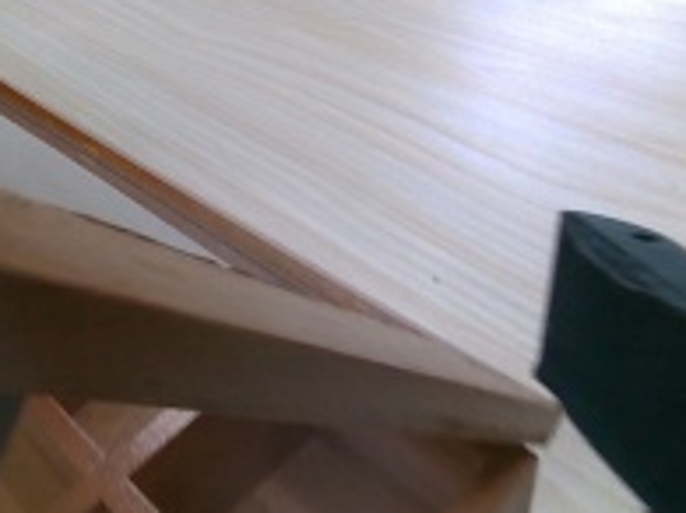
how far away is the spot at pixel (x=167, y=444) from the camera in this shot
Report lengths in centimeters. Approximately 17.7 centimeters.
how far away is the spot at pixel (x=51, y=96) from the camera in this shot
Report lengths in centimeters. Approximately 38.9 centimeters.
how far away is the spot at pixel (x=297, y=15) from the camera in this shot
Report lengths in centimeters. Approximately 42.3 centimeters.
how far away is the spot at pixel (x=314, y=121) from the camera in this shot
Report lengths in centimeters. Approximately 35.1 centimeters.
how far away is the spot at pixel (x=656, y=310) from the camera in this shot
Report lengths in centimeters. Approximately 8.1 centimeters.
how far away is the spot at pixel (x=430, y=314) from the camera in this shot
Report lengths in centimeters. Approximately 26.6 centimeters.
